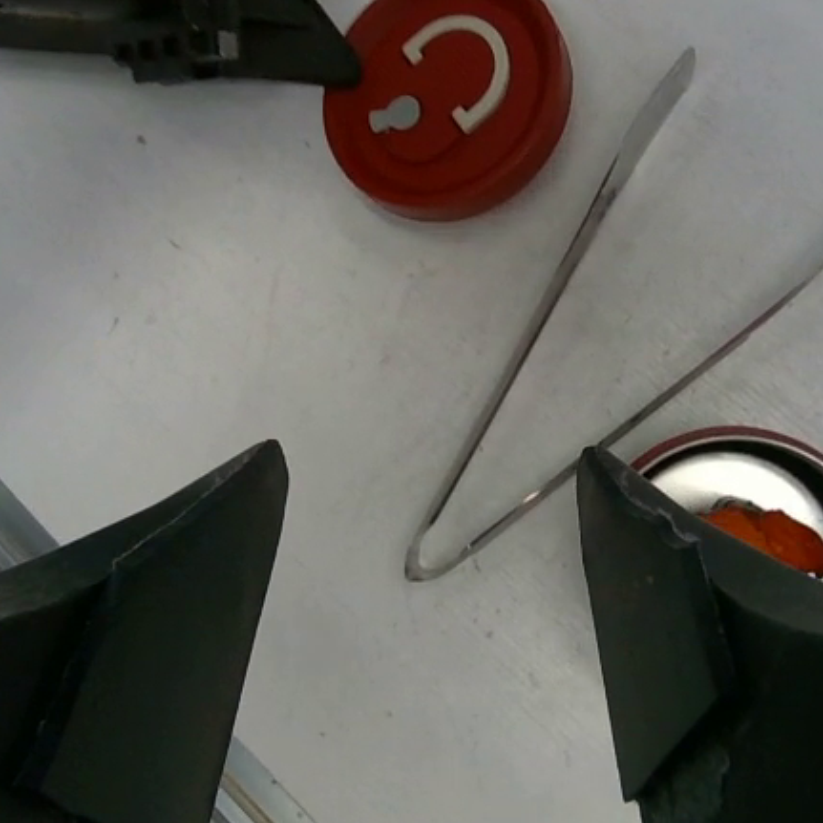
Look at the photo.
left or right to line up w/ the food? right
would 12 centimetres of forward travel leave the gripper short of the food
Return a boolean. false
